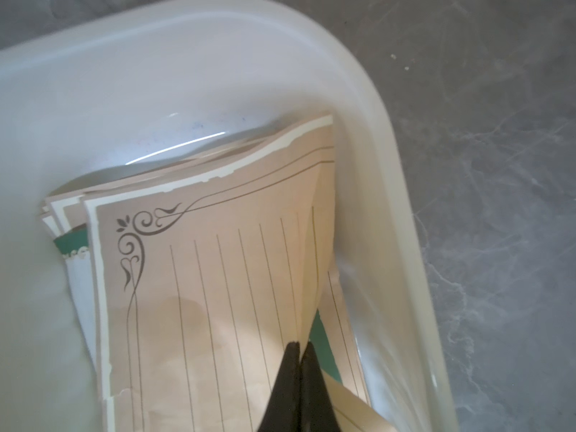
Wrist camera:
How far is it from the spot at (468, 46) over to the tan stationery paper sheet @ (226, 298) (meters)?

0.181 meters.

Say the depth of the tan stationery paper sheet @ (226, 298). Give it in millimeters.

130 millimeters.

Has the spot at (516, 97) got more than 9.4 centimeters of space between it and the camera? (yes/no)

Yes.

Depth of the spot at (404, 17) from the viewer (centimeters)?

12.8 centimeters.

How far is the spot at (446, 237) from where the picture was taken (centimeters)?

13.6 centimeters.

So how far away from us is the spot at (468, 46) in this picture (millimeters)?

129 millimeters.

